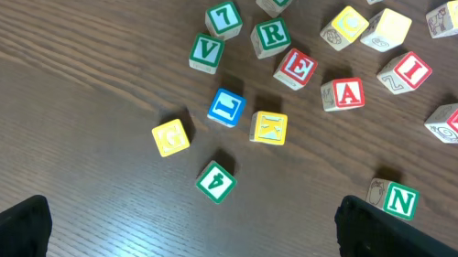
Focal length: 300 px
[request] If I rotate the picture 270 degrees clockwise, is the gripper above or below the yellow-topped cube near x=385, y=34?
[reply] Below.
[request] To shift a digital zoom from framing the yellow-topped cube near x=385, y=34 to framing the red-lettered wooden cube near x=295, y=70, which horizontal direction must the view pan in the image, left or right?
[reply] Left.
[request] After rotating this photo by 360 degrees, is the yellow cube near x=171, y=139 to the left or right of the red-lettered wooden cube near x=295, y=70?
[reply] Left.
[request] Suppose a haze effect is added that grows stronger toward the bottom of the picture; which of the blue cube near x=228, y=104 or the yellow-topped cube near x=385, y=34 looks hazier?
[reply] The blue cube.
